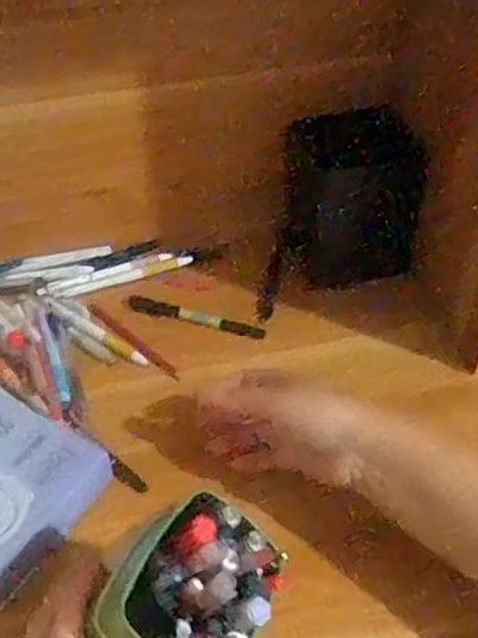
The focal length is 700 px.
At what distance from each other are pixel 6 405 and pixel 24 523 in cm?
11.2

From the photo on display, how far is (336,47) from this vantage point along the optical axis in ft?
1.893

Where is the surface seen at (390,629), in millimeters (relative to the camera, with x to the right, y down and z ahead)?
(98, 202, 466)

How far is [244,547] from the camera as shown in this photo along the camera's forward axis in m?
0.370

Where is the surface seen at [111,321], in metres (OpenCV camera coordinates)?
(-0.122, 0.003, 0.668)

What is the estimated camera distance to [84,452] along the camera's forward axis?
529 millimetres

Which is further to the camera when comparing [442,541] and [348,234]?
[348,234]

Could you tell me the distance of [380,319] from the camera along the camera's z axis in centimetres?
64.8

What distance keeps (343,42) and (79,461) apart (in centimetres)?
39.1

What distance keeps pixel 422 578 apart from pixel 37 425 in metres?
0.301

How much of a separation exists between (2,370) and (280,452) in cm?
26.7

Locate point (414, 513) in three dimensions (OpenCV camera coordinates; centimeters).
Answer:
(11.0, 12.3, 45.3)

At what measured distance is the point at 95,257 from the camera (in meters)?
0.712

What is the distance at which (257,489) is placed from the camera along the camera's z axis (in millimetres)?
521

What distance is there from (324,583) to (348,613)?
2.5cm

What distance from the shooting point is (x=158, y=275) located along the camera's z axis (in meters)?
0.715

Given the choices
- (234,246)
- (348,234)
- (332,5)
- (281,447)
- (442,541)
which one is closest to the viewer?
(442,541)

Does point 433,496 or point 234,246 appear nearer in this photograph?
point 433,496

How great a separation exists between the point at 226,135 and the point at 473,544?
16.46 inches

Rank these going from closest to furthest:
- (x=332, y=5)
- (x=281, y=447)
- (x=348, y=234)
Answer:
(x=281, y=447), (x=332, y=5), (x=348, y=234)

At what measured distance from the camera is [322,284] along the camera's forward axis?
2.199ft

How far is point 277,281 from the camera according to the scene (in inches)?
27.27

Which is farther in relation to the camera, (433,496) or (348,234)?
(348,234)
